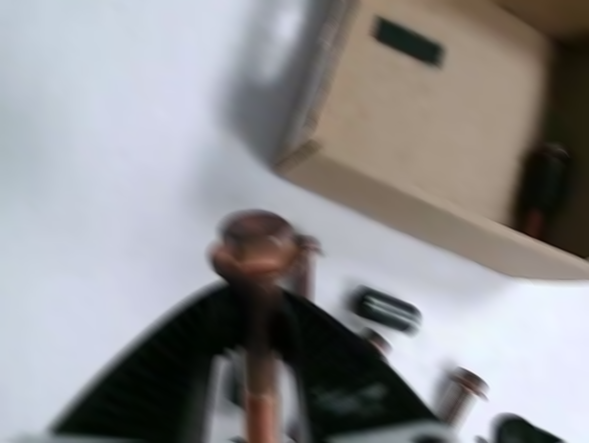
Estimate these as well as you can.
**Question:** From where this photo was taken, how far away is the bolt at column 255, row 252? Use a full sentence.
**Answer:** The bolt at column 255, row 252 lies at roughly 4 in from the camera.

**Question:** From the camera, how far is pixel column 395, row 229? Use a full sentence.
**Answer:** The depth of pixel column 395, row 229 is 11 in.

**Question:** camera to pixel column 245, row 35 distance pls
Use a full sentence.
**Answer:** Measured from the camera, pixel column 245, row 35 is 11 in away.

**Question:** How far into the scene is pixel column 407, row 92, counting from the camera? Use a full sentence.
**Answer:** The depth of pixel column 407, row 92 is 12 in.

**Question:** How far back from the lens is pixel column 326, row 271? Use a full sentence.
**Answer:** The distance between the lens and pixel column 326, row 271 is 11 in.

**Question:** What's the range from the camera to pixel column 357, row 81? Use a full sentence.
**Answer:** The camera sees pixel column 357, row 81 at a depth of 12 in.

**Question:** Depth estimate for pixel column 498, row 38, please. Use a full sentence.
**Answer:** Seen from the camera, pixel column 498, row 38 lies at a depth of 13 in.

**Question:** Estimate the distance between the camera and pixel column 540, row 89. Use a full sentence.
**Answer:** The distance from the camera to pixel column 540, row 89 comes out to 14 in.

